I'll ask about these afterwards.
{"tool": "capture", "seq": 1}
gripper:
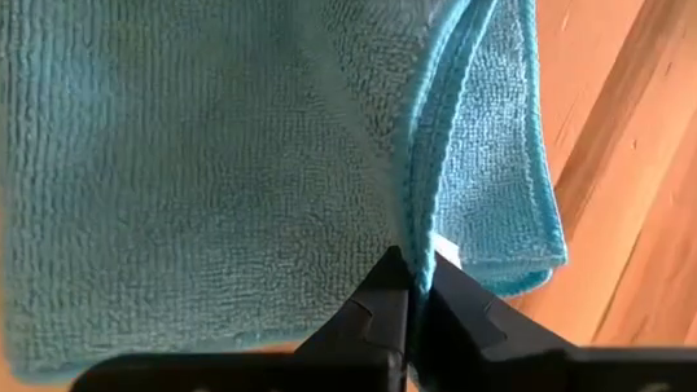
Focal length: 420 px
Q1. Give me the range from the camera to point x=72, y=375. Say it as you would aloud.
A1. twelve centimetres

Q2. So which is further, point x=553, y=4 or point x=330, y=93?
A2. point x=553, y=4

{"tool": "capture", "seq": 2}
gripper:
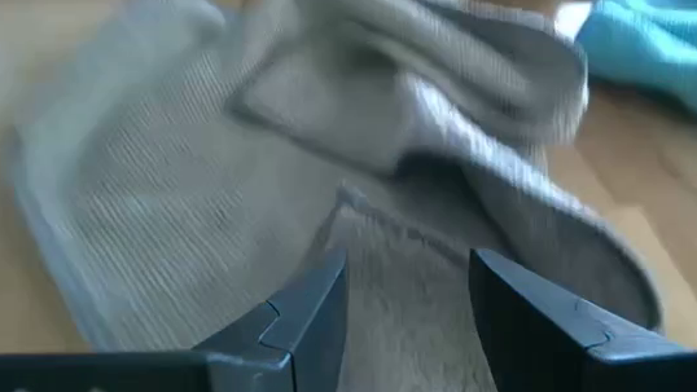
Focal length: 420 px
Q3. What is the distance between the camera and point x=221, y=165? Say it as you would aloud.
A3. seventeen centimetres

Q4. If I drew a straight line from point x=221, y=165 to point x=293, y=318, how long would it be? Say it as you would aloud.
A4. twelve centimetres

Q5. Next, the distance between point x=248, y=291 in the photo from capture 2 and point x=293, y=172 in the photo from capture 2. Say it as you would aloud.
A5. five centimetres

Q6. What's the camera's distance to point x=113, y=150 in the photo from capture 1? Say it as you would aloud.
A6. twelve centimetres

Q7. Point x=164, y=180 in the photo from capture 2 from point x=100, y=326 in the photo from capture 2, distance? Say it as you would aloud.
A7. six centimetres

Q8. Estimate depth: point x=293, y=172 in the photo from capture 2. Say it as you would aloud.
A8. seventeen centimetres

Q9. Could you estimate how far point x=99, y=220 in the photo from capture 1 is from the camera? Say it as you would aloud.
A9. twelve centimetres

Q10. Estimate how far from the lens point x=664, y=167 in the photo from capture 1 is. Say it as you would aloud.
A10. sixteen centimetres

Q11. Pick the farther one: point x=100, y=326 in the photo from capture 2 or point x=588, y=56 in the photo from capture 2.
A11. point x=588, y=56 in the photo from capture 2

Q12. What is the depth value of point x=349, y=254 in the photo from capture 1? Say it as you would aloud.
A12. thirteen centimetres

